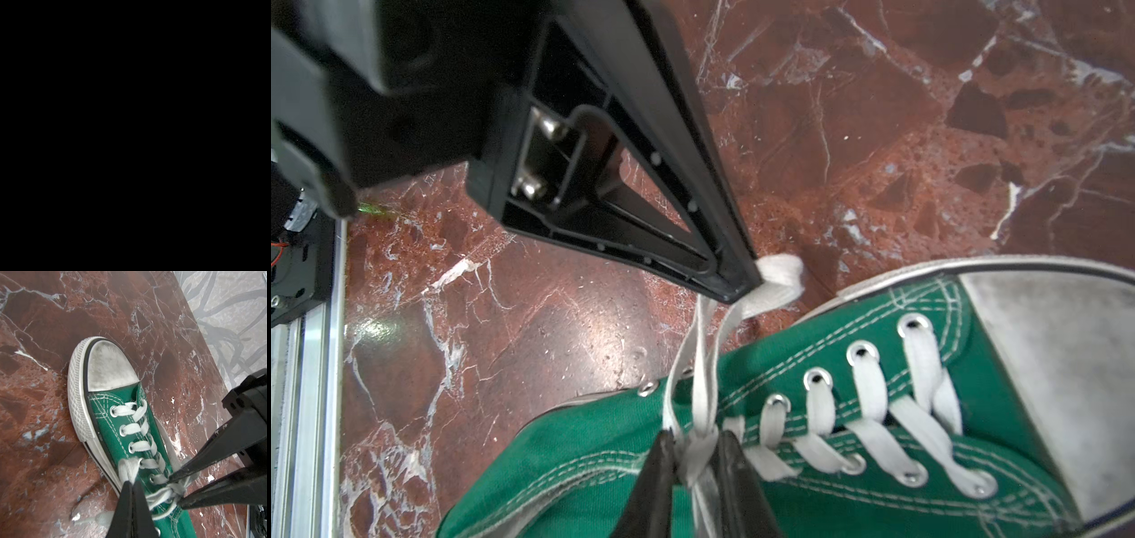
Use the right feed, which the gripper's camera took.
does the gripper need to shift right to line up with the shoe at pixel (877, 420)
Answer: Yes.
